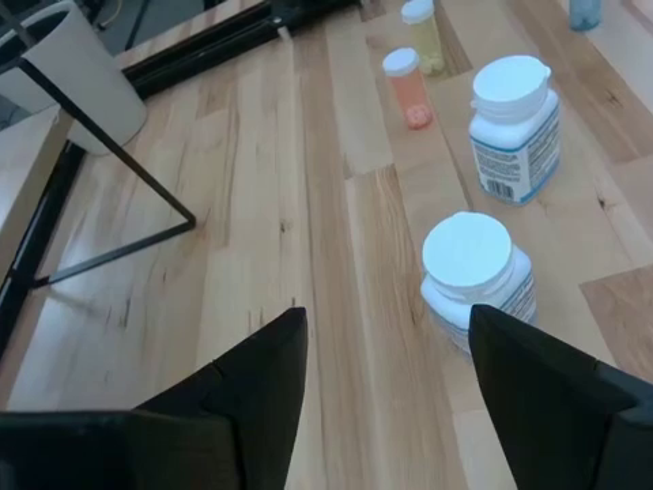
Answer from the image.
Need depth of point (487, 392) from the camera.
~92mm.
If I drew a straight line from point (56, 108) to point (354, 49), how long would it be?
~305mm.
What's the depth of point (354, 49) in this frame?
~487mm.
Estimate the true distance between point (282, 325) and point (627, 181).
~273mm.
